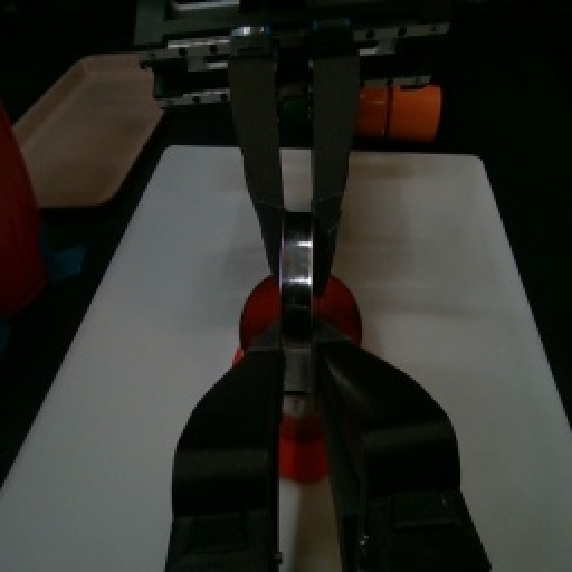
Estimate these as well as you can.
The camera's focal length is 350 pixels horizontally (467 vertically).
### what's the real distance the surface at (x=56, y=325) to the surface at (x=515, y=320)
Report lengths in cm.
27.4 cm

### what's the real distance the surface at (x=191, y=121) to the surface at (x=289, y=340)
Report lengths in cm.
25.9 cm

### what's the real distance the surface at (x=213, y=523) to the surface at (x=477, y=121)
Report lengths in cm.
32.6 cm

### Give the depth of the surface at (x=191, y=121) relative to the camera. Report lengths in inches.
12.6 in

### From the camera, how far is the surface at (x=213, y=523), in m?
0.069 m

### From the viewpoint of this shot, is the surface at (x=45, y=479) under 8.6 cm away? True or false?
false

